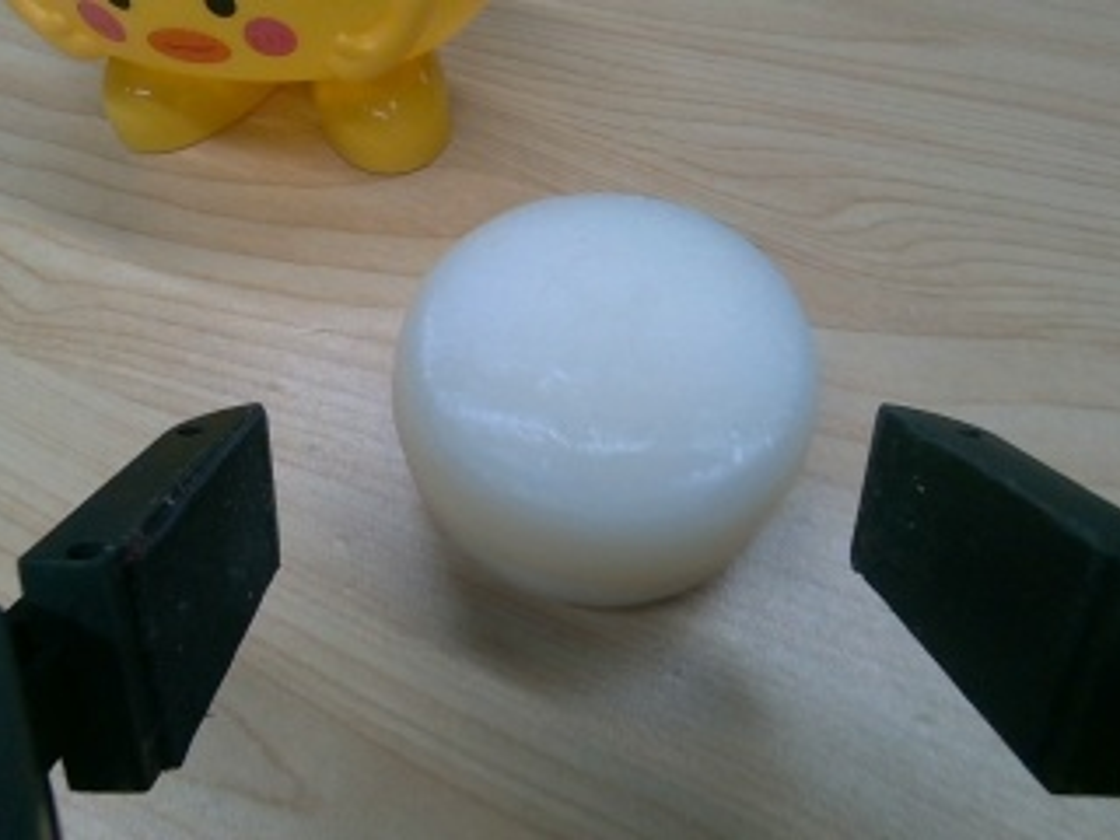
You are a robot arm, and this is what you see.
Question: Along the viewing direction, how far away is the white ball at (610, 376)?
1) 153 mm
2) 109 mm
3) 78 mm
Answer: 2

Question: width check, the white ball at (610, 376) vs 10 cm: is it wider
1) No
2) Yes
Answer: 1

